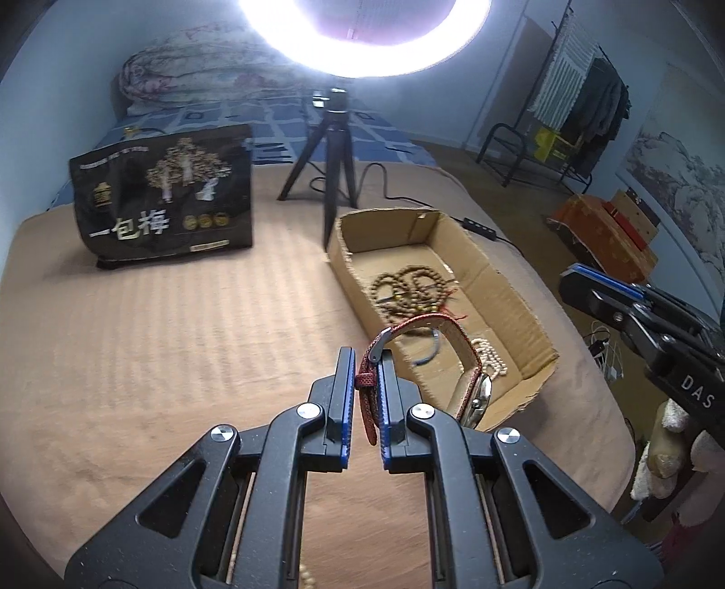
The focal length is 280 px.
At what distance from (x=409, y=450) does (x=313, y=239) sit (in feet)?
1.074

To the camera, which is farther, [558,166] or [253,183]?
[558,166]

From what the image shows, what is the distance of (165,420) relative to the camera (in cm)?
17.7

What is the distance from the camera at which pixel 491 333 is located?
0.319m

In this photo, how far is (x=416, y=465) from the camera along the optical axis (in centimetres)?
6.4

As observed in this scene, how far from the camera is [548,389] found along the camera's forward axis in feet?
0.961

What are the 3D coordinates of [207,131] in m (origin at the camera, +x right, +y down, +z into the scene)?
(-0.157, -0.155, 0.217)

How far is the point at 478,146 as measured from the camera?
6.449ft

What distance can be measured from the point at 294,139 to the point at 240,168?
410mm

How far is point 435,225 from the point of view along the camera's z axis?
38.6 cm

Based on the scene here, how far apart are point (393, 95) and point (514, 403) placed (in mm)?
1796

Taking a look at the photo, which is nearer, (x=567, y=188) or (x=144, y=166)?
(x=144, y=166)

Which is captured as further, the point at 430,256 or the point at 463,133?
the point at 463,133

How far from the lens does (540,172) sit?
2234 mm

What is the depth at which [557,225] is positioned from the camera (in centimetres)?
139.6

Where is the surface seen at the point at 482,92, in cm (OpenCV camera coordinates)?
(87.1, -142.2, 155.1)

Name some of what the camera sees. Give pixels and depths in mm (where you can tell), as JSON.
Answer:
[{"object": "wristwatch", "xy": [470, 363], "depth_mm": 116}, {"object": "white bead bracelet", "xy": [491, 357]}, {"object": "cardboard box", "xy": [535, 362], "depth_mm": 274}, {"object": "beige bead bracelet", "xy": [308, 577]}]

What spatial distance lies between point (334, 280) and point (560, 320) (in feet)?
1.252
